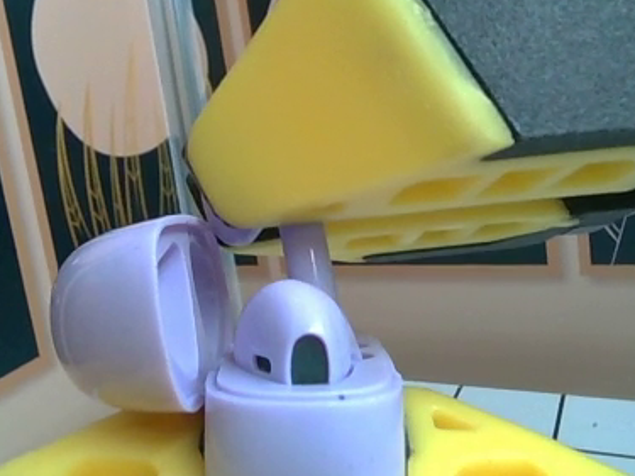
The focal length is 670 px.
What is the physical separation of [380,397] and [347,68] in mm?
38

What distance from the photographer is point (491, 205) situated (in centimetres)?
11.4

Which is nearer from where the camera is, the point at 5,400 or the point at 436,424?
the point at 436,424

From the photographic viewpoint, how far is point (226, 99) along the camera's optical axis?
3.44 inches

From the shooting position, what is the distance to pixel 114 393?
0.071 metres

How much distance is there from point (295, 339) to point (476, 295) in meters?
0.706

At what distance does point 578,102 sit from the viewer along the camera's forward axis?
74mm

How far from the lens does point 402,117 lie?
0.250 feet

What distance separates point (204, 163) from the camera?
0.298 feet

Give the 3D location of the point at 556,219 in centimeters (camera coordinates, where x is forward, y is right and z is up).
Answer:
(11.8, 4.2, 0.3)

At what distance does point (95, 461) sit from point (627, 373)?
719 mm

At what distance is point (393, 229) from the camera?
111 millimetres

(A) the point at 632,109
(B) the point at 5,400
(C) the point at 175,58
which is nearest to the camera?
(A) the point at 632,109

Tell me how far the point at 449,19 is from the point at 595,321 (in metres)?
0.689

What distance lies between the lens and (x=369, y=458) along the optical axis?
0.066 meters

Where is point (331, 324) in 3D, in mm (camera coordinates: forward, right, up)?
(68, 1, -8)

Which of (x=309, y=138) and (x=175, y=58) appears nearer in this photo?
(x=309, y=138)

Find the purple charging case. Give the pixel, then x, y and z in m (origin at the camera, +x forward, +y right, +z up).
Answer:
(302,463), at (0.065, -0.001, -0.021)
